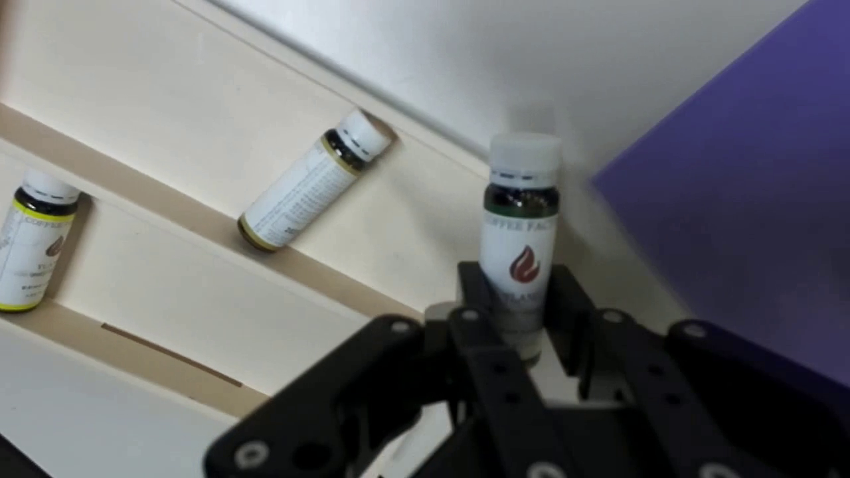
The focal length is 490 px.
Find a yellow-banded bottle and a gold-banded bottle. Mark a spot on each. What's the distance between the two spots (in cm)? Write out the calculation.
Yellow-banded bottle: at (33, 245), depth ≈ 22.5 cm
Gold-banded bottle: at (301, 182), depth ≈ 21.0 cm
Offset across the image ≈ 13.0 cm
Depth offset = 22.5 - 21.0 = 1.5 cm
Straight-line distance = √(offset across the image² + depth offset²) = √(13.0² + 1.5²) = 13.1 cm
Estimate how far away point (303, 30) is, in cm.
21.1
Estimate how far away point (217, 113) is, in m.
0.222
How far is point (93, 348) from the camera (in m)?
0.246
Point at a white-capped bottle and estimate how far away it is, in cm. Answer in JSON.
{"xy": [521, 245], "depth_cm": 15.0}
